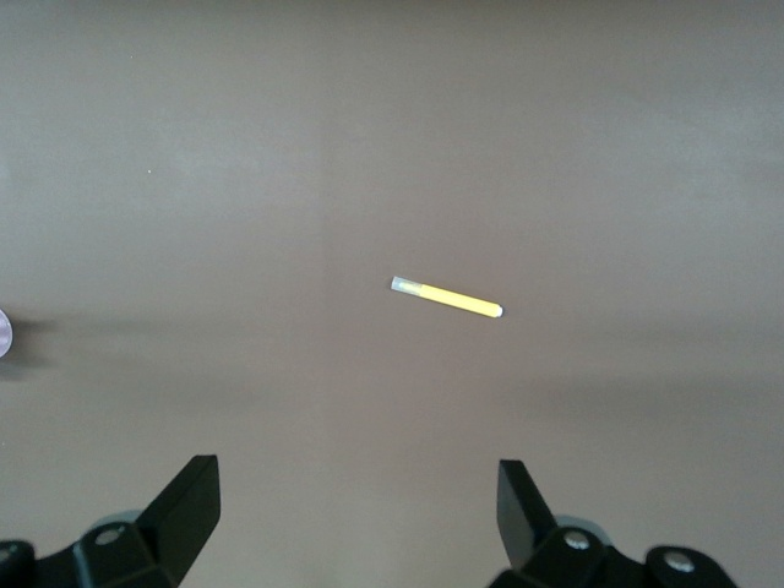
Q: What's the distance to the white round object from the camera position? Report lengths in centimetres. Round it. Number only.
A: 61
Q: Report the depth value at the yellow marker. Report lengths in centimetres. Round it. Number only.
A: 56
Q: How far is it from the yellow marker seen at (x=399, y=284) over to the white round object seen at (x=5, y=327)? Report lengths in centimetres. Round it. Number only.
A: 52
